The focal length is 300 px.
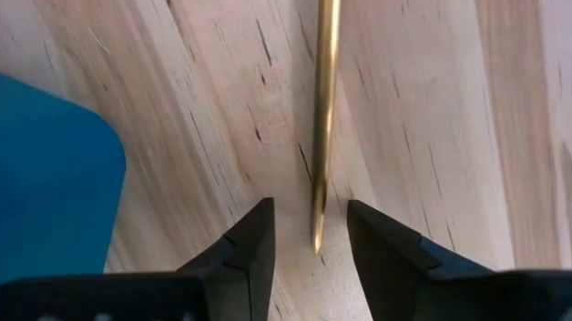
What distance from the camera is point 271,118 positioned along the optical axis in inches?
4.11

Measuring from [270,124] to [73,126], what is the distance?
0.218 feet

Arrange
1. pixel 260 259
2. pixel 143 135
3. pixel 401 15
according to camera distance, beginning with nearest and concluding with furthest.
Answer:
1. pixel 260 259
2. pixel 401 15
3. pixel 143 135

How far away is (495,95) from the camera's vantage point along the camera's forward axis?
3.70 inches

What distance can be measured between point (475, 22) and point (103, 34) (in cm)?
12.2

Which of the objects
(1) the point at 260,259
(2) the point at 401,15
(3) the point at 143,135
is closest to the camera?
(1) the point at 260,259

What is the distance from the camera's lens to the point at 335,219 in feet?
0.374

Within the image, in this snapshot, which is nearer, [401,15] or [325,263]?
[401,15]

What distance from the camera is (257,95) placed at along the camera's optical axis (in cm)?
10.2

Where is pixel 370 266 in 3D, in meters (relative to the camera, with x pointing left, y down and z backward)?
(-0.024, 0.030, -0.084)

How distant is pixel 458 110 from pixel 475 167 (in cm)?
2.2

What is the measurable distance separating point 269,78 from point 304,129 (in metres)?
0.021

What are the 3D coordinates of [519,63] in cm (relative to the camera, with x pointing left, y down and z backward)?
(-7.3, -3.1, -9.0)

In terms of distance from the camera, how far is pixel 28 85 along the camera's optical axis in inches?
4.34

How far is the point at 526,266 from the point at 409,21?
0.337 ft

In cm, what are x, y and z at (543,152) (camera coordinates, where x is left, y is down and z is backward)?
(-8.7, -0.3, -9.8)

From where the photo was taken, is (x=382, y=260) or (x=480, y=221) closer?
(x=382, y=260)

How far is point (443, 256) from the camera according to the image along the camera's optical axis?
65 mm

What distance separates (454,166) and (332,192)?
0.143 feet

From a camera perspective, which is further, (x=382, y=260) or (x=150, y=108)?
(x=150, y=108)

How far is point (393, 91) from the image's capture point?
9.7 centimetres

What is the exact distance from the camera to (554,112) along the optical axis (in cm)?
9.4

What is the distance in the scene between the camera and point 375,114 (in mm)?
100
